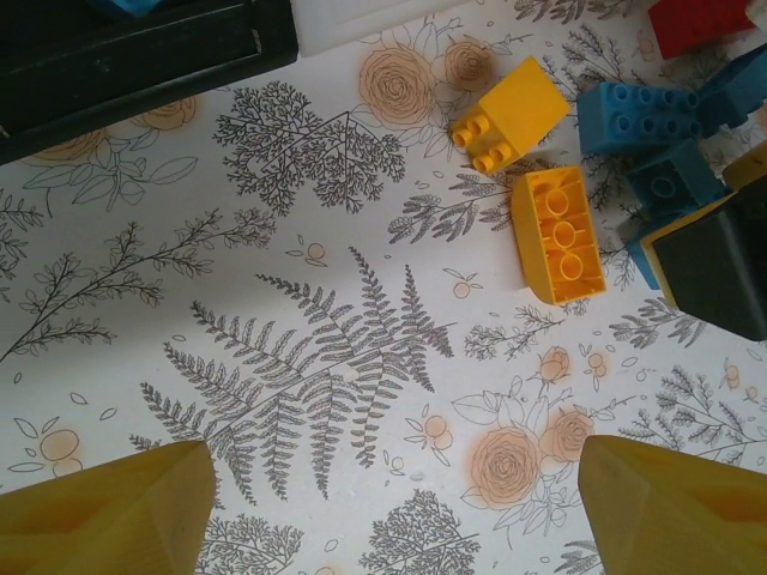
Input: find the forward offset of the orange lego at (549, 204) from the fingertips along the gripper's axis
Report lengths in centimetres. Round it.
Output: The orange lego at (549, 204): 16 centimeters.
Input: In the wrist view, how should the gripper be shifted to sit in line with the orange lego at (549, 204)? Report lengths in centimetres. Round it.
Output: 8 centimeters right and 1 centimeter up should do it.
